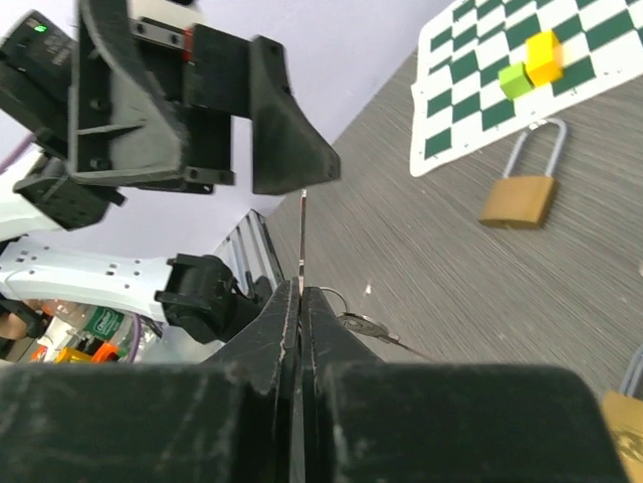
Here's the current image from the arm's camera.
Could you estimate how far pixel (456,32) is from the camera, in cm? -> 61.3 centimetres
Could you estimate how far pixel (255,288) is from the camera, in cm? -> 64.1 centimetres
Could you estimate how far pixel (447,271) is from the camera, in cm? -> 41.4 centimetres
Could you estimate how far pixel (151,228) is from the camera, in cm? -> 78.9 centimetres
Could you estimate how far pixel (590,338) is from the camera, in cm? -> 29.6 centimetres
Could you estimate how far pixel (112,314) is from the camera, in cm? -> 83.2 centimetres
